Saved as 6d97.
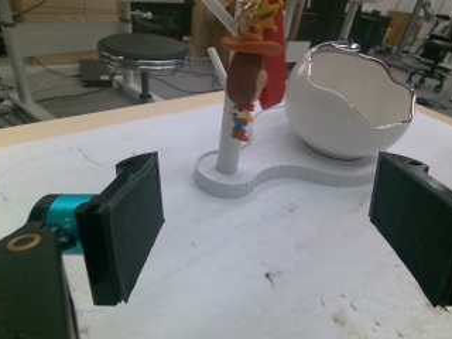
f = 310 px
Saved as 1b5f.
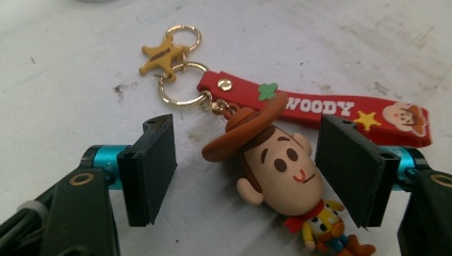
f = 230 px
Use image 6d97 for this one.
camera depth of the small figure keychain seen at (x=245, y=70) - 19.4cm
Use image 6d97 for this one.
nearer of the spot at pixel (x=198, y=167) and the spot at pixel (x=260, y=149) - the spot at pixel (x=198, y=167)
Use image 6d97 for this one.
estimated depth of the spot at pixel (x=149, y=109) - 44.2cm
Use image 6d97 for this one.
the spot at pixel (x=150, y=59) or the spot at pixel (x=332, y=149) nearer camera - the spot at pixel (x=332, y=149)
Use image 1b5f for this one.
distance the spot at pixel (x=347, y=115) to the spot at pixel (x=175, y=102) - 8.2cm
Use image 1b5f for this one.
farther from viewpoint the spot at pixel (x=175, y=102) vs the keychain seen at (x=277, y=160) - the spot at pixel (x=175, y=102)
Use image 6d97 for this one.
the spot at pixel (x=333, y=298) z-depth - 20.1cm
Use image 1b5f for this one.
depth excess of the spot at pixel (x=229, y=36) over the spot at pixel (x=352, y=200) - 7.6cm
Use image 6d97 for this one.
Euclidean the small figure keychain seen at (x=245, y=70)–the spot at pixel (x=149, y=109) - 27.7cm
